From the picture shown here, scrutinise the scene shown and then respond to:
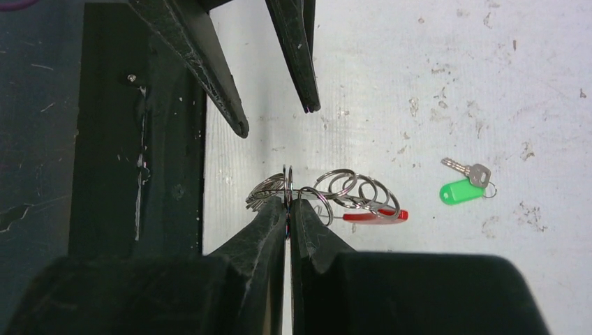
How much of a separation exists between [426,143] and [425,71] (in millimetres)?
81

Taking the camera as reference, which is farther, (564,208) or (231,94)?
(564,208)

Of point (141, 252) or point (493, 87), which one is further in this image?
point (493, 87)

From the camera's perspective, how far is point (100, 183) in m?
0.315

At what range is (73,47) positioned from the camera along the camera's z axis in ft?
1.082

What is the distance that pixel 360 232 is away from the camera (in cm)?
31.5

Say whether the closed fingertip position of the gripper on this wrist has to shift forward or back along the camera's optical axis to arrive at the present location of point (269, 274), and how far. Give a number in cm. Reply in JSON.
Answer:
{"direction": "back", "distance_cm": 6.5}

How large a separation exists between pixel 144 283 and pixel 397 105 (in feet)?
1.099

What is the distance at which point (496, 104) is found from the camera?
333mm

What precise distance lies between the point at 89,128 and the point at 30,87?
81 mm

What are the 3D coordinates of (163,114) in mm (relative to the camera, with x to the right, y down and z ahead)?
(-139, -56, 324)

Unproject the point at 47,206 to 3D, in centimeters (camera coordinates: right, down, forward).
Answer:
(-25.7, 4.2, 31.1)

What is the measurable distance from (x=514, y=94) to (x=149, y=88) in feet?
1.321

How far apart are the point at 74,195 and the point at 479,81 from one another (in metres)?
0.454

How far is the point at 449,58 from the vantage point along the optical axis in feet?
1.106

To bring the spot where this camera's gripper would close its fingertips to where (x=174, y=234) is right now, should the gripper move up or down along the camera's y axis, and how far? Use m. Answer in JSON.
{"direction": "down", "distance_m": 0.051}

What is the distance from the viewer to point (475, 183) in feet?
1.049

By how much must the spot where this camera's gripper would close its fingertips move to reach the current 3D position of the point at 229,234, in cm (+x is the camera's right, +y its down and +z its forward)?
(-6.3, 5.2, 16.3)

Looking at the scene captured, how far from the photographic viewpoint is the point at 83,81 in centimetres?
32.5

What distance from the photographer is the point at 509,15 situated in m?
0.344

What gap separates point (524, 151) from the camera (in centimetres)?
32.8

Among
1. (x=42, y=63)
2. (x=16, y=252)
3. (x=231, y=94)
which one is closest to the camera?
(x=231, y=94)

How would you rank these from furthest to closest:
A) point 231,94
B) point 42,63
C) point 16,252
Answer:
point 42,63, point 16,252, point 231,94

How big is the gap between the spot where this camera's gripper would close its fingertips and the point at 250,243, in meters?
0.063

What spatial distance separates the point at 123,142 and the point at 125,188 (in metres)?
0.049

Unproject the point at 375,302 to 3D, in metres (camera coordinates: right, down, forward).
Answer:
(0.008, 0.014, 0.031)
